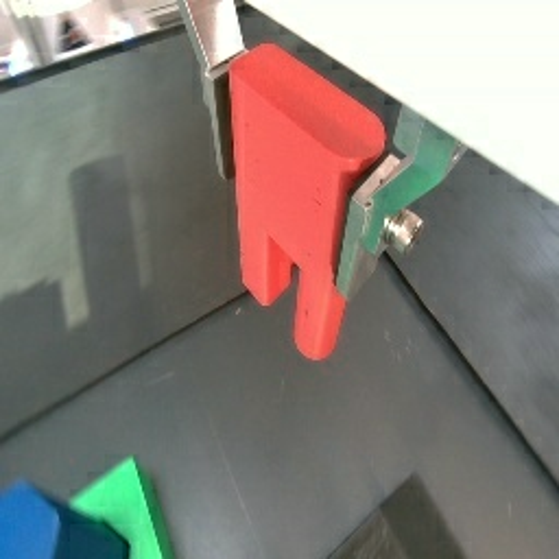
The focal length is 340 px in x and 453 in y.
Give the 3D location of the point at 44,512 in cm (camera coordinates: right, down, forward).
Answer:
(-10.6, 8.1, 15.7)

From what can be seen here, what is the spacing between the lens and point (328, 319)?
0.16 m

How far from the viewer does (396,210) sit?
10.3 cm

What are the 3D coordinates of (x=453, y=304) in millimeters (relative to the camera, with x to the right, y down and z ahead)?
(194, 20, 364)

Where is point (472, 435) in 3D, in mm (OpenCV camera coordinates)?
(194, 114, 328)

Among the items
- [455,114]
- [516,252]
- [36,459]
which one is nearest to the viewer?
[455,114]

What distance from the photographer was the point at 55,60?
1.337ft

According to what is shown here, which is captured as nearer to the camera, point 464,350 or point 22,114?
point 22,114

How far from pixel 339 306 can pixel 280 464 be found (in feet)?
0.65

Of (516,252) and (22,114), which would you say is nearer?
(22,114)

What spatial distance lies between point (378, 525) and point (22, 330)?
0.34 m

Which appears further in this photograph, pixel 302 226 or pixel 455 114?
pixel 302 226

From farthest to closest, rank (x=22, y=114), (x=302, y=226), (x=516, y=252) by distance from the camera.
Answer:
(x=516, y=252), (x=22, y=114), (x=302, y=226)

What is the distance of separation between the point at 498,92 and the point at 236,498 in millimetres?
301

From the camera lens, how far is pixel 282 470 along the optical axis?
1.016ft

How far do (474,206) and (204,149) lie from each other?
0.949ft

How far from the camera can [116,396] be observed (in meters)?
0.34

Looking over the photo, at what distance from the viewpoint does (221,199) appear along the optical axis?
0.36 meters

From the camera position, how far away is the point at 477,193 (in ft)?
1.19

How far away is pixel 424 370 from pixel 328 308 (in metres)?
0.26

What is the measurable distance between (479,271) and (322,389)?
0.19m

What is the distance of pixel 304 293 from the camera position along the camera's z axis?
154mm

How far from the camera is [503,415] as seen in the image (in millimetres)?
338
